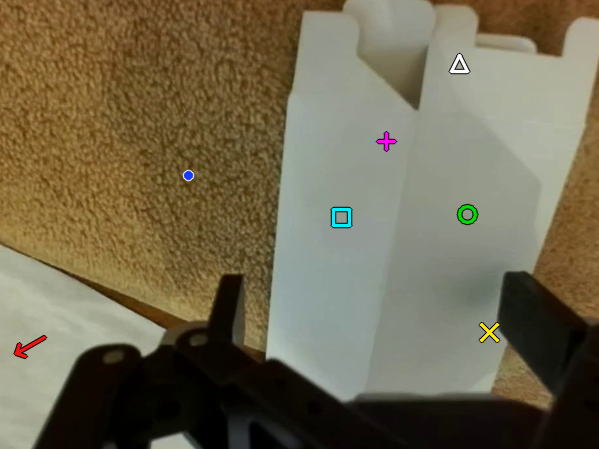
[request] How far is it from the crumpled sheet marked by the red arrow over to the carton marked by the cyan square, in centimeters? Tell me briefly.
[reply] 14.1 cm or so.
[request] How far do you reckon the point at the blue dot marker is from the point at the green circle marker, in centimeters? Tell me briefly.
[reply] Approximately 9.5 cm.
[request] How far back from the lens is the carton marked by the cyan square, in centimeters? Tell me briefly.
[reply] 16.4 cm.
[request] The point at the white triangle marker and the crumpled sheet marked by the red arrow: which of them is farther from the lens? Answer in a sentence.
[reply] The crumpled sheet marked by the red arrow is further away.
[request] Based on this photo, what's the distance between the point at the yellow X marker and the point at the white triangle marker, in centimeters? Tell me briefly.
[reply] Estimated: 9.8 cm.
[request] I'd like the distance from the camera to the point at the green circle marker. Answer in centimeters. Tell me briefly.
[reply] Roughly 16.0 cm from the viewpoint.
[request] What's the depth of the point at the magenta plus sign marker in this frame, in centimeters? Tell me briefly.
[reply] Depth: 15.2 cm.
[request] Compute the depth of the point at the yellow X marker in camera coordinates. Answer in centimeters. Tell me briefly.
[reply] Around 18.0 cm.
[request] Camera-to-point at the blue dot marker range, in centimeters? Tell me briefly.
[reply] I'd estimate 16.5 cm.
